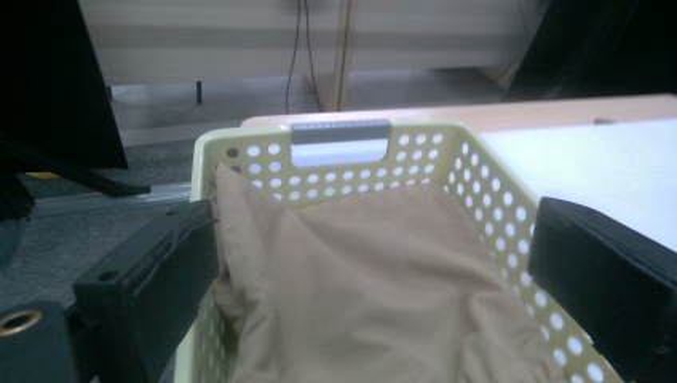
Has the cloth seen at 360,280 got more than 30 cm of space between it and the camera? no
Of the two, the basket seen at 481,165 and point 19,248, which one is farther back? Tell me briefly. Of the basket seen at 481,165 and point 19,248, the camera is farther from point 19,248.
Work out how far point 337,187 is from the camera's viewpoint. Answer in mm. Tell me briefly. Relative to the camera, point 337,187 sits at a depth of 293 mm.
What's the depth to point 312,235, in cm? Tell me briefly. The camera is separated from point 312,235 by 24.9 cm.
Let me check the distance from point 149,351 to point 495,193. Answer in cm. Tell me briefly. Point 495,193 lies at a distance from point 149,351 of about 23.9 cm.
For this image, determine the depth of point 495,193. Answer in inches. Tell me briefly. The distance from the camera to point 495,193 is 9.8 in.
